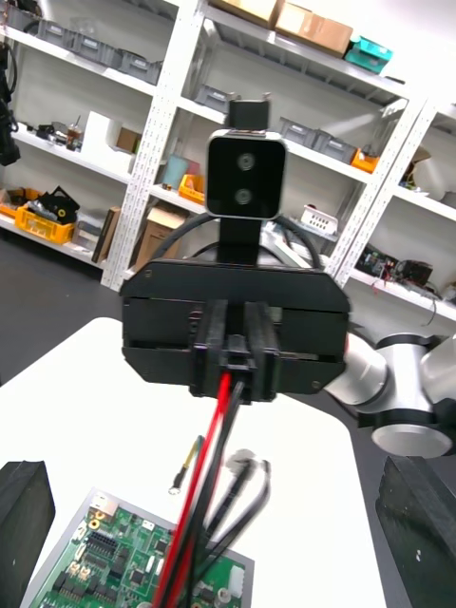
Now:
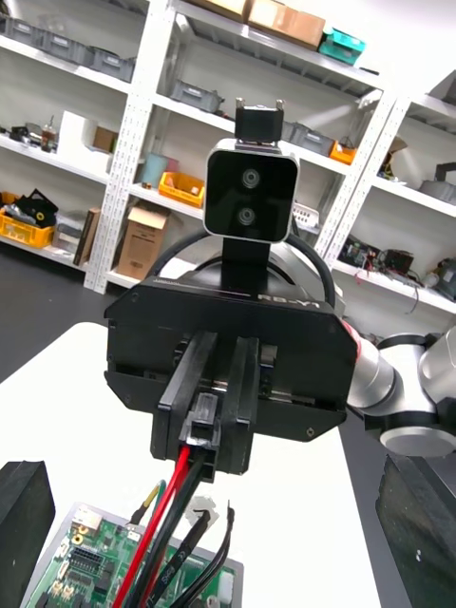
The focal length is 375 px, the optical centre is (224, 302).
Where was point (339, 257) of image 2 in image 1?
[356, 266]
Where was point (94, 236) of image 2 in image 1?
[113, 234]
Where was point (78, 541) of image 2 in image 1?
[95, 525]
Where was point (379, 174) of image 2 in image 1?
[401, 183]
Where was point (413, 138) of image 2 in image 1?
[437, 148]
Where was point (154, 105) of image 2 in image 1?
[178, 108]
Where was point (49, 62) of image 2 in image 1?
[79, 63]
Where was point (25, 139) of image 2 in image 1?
[51, 137]
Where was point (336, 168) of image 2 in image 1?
[357, 176]
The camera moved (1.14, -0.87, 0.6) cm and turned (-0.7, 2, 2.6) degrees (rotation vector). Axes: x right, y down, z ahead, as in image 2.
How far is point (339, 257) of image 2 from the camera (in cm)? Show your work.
In image 1: (356, 266)
Lens distortion: small
Corrected for the turn = (356, 266) rotated by (0.7, -2, -2.6) degrees = (340, 256)
Parallax in x = 340 - 339 = 1 px, too small to triangulate
Depth by eye ≈ 255.1 cm
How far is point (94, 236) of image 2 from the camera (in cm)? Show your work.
In image 1: (113, 234)
Lens distortion: small
Corrected for the turn = (113, 234) rotated by (0.7, -2, -2.6) degrees = (95, 234)
Parallax in y = 234 - 236 = -2 px, too small to triangulate
Depth by eye ≈ 255.1 cm
